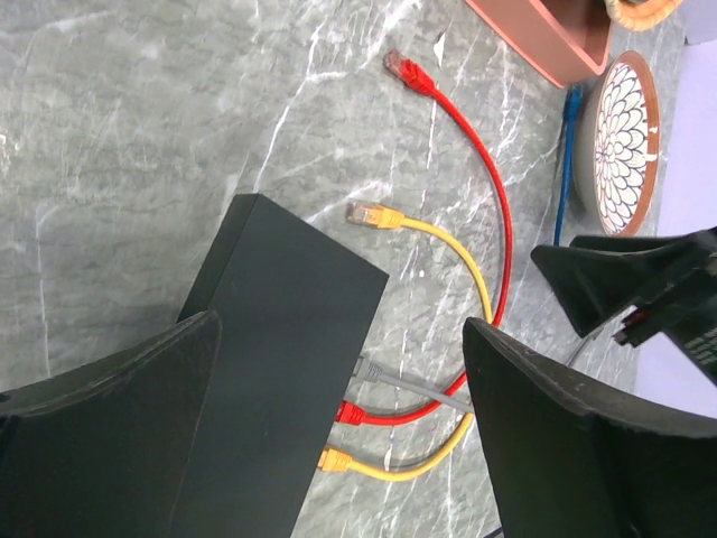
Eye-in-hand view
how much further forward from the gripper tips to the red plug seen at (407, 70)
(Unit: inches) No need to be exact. 8 in forward.
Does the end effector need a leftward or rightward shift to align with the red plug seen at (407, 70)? Right, no doubt.
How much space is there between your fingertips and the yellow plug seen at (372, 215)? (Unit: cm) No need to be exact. Estimated at 13 cm.
